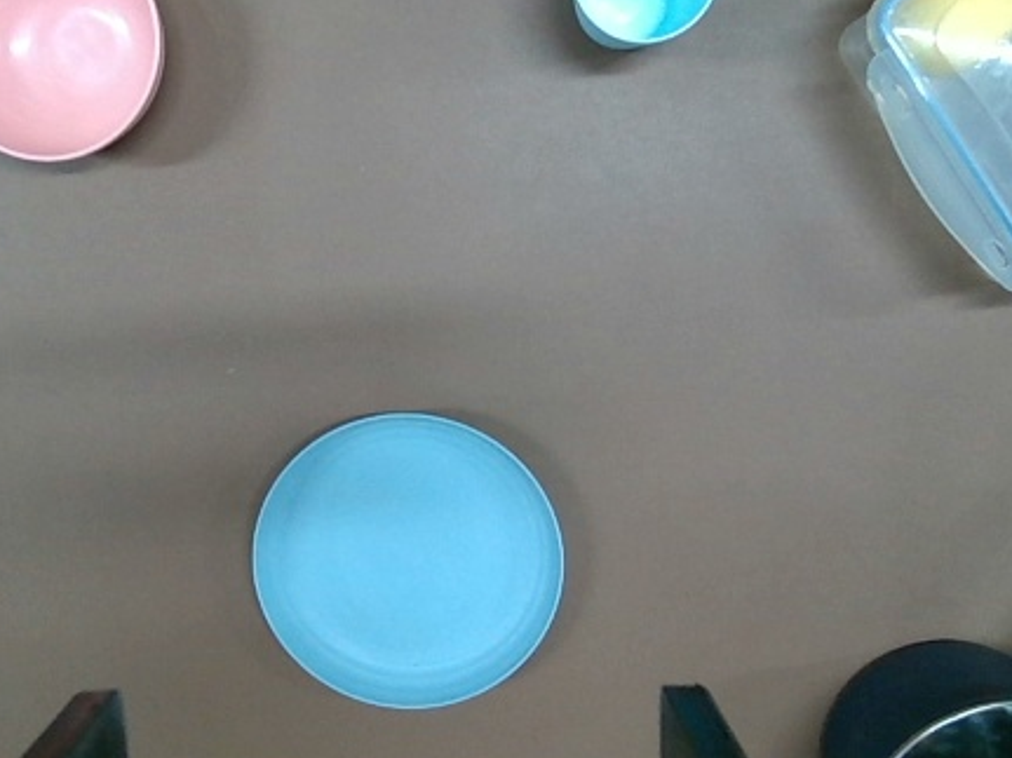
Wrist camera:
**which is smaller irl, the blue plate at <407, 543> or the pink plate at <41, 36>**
the pink plate

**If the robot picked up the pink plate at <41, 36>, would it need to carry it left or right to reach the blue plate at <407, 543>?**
right

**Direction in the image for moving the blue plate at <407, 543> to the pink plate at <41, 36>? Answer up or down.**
up

